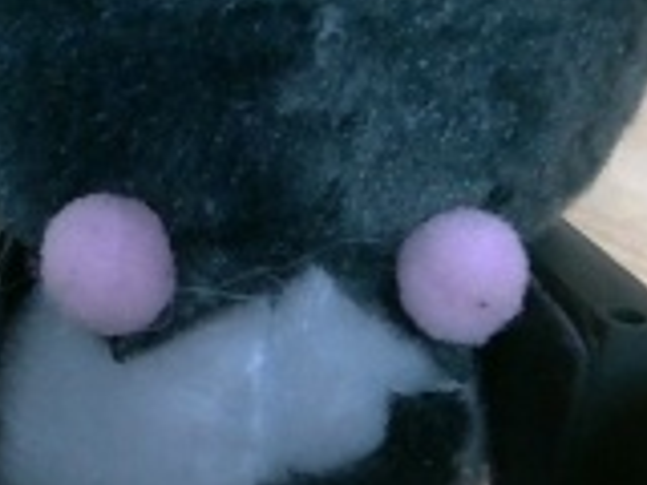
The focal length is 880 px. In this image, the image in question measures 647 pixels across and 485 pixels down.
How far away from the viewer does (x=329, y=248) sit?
0.077 metres

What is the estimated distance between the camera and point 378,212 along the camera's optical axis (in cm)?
7.6

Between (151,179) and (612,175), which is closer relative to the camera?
(151,179)

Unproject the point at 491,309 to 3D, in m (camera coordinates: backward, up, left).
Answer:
(-0.079, -0.006, -0.014)

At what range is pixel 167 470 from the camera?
77 millimetres

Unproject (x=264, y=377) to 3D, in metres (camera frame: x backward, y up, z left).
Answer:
(-0.078, -0.012, 0.005)

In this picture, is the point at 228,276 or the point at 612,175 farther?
the point at 612,175

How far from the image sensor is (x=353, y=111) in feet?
0.236

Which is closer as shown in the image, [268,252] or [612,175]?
[268,252]

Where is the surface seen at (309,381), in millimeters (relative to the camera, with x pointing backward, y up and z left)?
(-80, -12, 2)

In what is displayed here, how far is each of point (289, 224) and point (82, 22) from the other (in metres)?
0.024

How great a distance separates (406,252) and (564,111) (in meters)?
0.017

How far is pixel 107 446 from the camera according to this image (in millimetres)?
77

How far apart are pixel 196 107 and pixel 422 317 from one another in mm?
28

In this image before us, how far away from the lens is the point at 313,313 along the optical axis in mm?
79

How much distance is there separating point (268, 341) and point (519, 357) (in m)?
0.026

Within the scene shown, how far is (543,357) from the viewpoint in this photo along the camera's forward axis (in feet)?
0.279

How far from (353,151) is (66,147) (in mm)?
24

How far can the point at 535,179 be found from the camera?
7.9 centimetres

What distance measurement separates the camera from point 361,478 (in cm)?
8.3

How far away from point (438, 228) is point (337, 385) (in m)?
0.017
